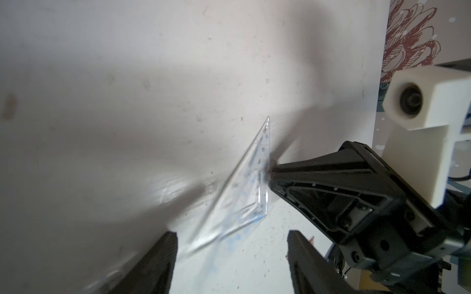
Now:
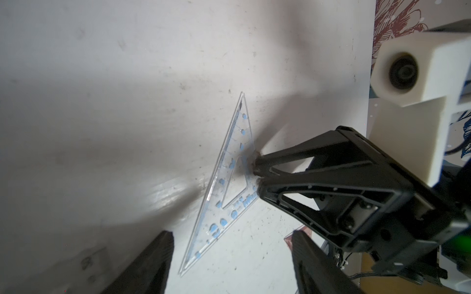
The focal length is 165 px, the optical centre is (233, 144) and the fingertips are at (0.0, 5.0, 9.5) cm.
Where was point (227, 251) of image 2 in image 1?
[231, 270]
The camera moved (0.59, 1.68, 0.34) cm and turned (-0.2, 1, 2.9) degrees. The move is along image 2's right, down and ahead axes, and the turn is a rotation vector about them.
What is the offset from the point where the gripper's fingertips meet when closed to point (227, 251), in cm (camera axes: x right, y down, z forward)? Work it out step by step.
Same point in image 1: (231, 270)
Lens distortion: small, but non-square pixels can throw off triangulation
Depth ~ 13.4 cm
Right of the camera ~ -0.5 cm
Down from the camera ~ 8.2 cm
Offset = (right, down, depth) - fingertips = (-0.5, 8.2, 13.4) - (0.0, 5.0, 9.5) = (-0.5, 3.2, 3.9) cm
If I closed now, would that point be between the fingertips? no
